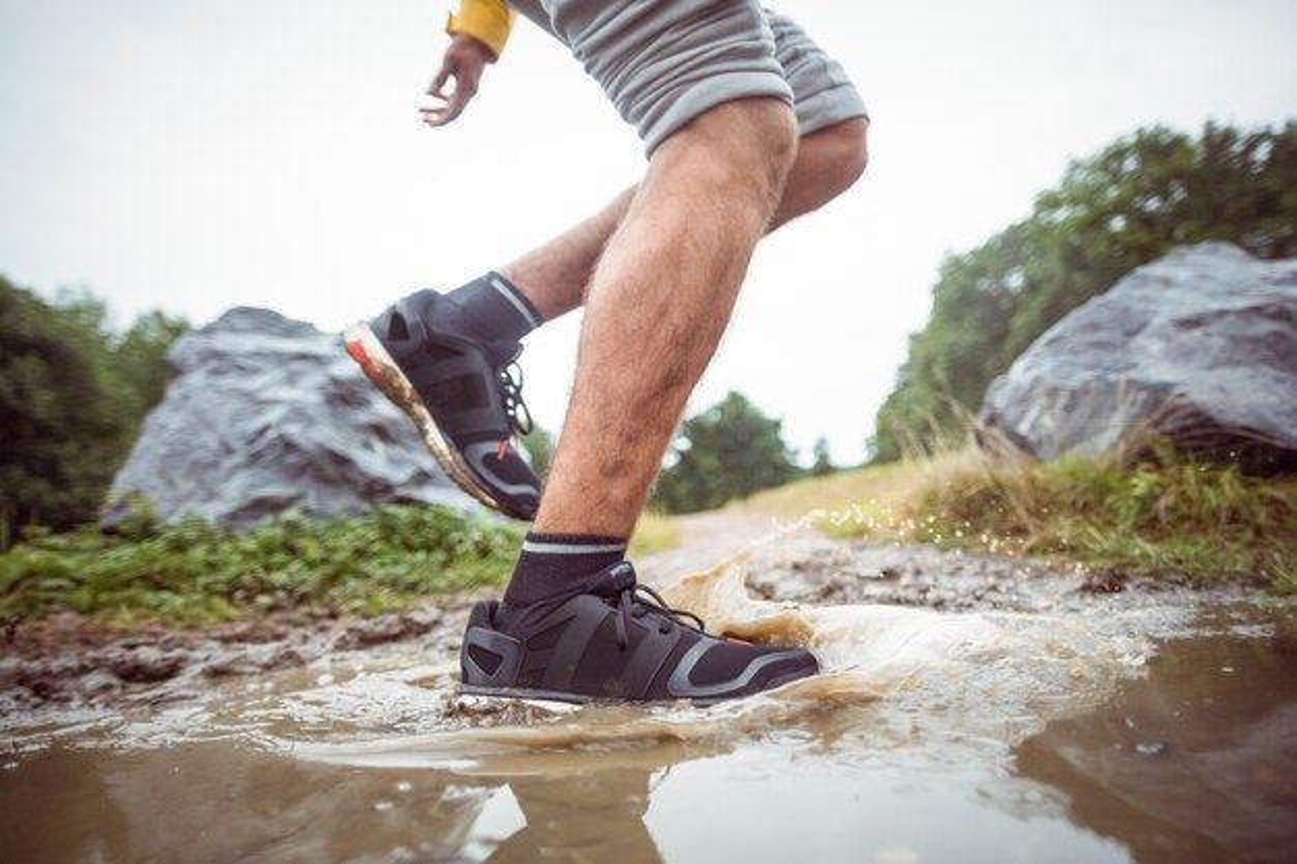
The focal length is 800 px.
[request] What is the direct line distance between the black sock @ column 554, row 574 and the black sneaker @ column 618, row 653? In centimeters, please.
[reply] Approximately 8 centimetres.
[request] Checking: how far is the black sneaker @ column 618, row 653 from my camera right now? In centimeters, please.
[reply] It's 62 centimetres away.
[request] How far away from the viewer does the black sock @ column 554, row 574 sit? In centimeters, please.
[reply] The camera is 63 centimetres from the black sock @ column 554, row 574.
[request] From the camera's viewpoint, is the large rock @ column 272, row 429 closer in than the raised sneaker @ column 454, row 396?
[reply] No
[request] As seen in the photo, which lies farther from the camera: the spot at pixel column 1264, row 440 or the spot at pixel column 701, row 289?
[reply] The spot at pixel column 1264, row 440 is further away.
[request] Where along the depth axis is the spot at pixel column 765, row 131, counting from the camera? In centimeters, please.
[reply] I'd estimate 70 centimetres.
[request] What is the distance between the camera and the spot at pixel column 36, row 577? In centimeters, please.
[reply] 170 centimetres or so.
